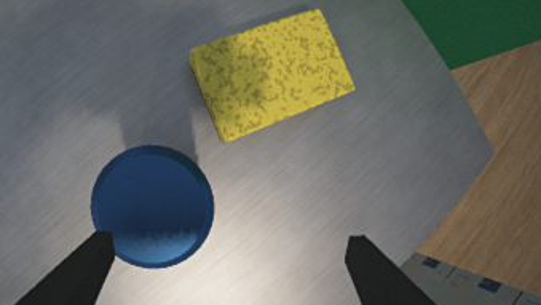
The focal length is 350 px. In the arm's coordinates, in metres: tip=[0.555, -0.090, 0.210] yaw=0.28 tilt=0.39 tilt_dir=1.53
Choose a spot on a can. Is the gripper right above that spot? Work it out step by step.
Can: at (154, 206)
Where the gripper would land: (204, 197)
Offset right in the picture ≈ -0.028 m
Offset up in the picture ≈ 0.009 m, after correcting for the viewing angle (in raw pixels, the point is below the landing spot)
Picture right, in the arm's axes = (cos(yaw), sin(yaw)) = (cos(0.28), sin(0.28)) = (0.961, 0.276)
Picture up, in the arm's axes = (-sin(yaw), cos(yaw)) = (-0.276, 0.961)
Move = offset right * picture right + offset up * picture up = -0.028 * (0.961, 0.276) + 0.009 * (-0.276, 0.961) = (-0.029, 0.001) m
Target = tip + move = (0.555, -0.090) + (-0.029, 0.001) = (0.526, -0.089) m
Length of the move = sqrt((-0.029)^2 + 0.001^2) = 0.029 m
Lined up (within 0.02 m)? 0.029 >= 0.02, so no
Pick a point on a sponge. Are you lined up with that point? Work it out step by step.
Sponge: at (268, 72)
Where the gripper would land: (204, 197)
Offset right in the picture ≈ 0.044 m
Offset up in the picture ≈ 0.094 m
Picture right, in the arm's axes = (cos(yaw), sin(yaw)) = (cos(0.28), sin(0.28)) = (0.961, 0.276)
Picture up, in the arm's axes = (-sin(yaw), cos(yaw)) = (-0.276, 0.961)
Move = offset right * picture right + offset up * picture up = 0.044 * (0.961, 0.276) + 0.094 * (-0.276, 0.961) = (0.016, 0.102) m
Target = tip + move = (0.555, -0.090) + (0.016, 0.102) = (0.571, 0.012) m
Length of the move = sqrt(0.016^2 + 0.102^2) = 0.103 m
Lined up (within 0.02 m)? 0.103 >= 0.02, so no
